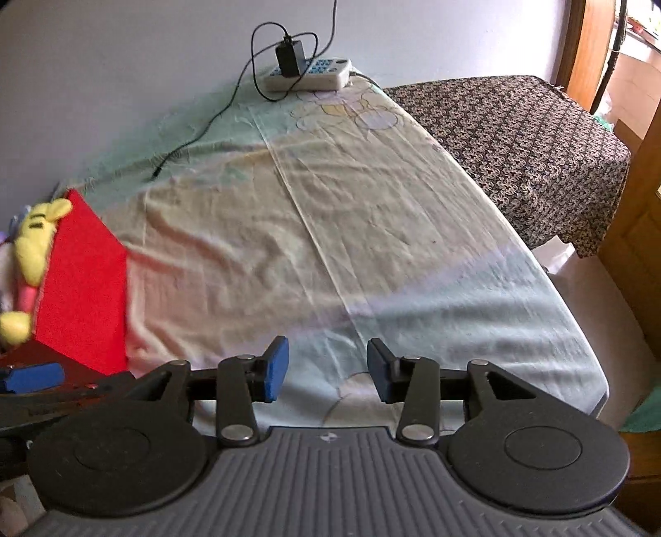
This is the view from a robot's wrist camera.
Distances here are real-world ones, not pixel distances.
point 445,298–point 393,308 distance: 5.0 centimetres
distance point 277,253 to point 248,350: 10.5 centimetres
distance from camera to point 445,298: 26.8 centimetres
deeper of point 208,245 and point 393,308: point 208,245
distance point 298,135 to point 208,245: 21.5 centimetres
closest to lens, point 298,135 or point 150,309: point 150,309
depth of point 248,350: 26.5 centimetres
